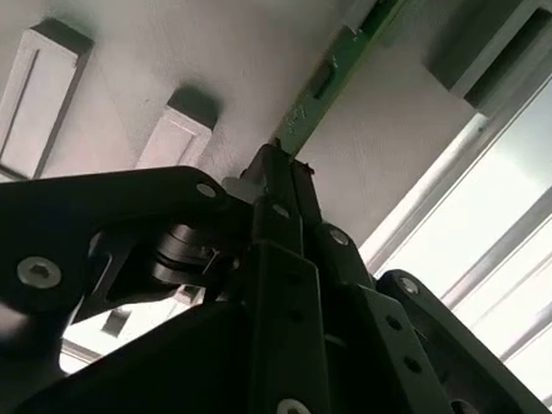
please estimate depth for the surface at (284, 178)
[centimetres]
I'd say 14.4cm.

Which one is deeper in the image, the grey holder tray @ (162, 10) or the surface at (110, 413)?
The farther one is the grey holder tray @ (162, 10).

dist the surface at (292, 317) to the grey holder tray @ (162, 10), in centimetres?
It comes to 11.1cm.

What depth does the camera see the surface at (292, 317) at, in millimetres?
Estimated at 84mm.

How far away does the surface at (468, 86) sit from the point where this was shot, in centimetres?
That's 14.1cm.

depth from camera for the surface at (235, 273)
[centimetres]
About 10.3cm.

